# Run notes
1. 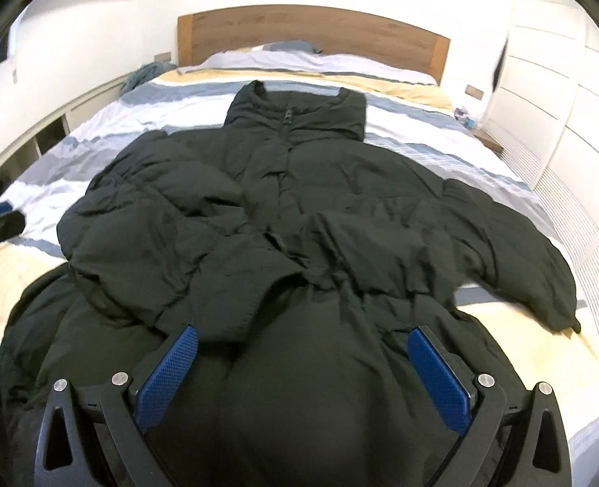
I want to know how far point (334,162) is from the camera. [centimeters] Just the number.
34.9
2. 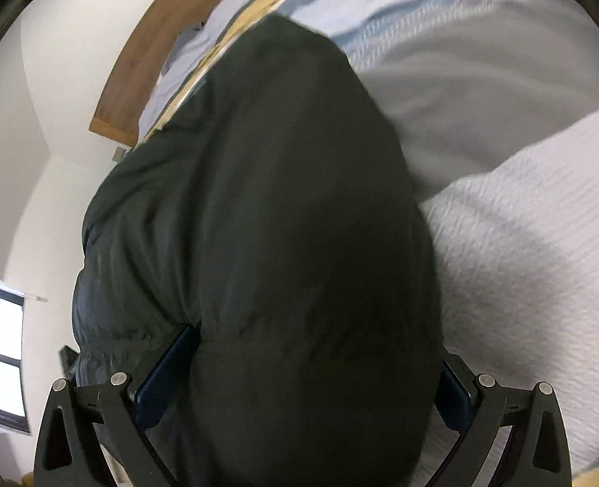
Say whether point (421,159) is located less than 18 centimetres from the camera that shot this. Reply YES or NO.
YES
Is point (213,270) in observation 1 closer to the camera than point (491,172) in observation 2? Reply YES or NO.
NO
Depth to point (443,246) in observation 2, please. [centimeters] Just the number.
10.2
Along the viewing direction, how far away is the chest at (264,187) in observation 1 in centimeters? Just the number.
30.7
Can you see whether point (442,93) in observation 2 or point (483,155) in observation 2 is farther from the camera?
point (442,93) in observation 2
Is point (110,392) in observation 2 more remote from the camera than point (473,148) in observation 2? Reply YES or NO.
NO
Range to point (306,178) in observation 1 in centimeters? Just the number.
33.0
